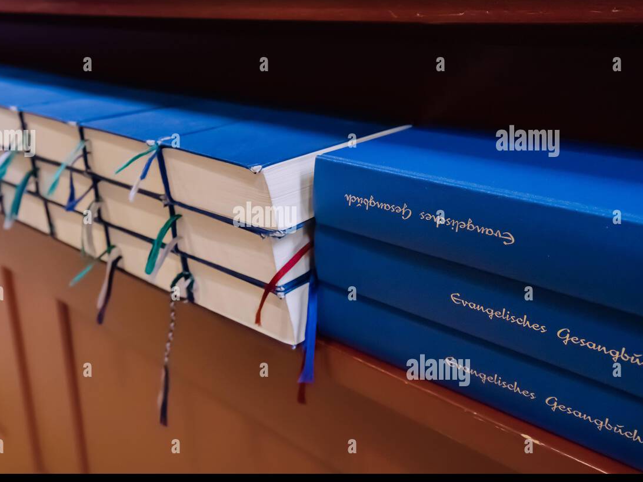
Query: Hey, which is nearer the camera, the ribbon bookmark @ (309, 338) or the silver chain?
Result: ribbon bookmark
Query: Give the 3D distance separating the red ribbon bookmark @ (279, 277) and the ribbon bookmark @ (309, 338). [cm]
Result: 4.9
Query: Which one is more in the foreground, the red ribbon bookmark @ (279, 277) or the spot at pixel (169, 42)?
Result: red ribbon bookmark @ (279, 277)
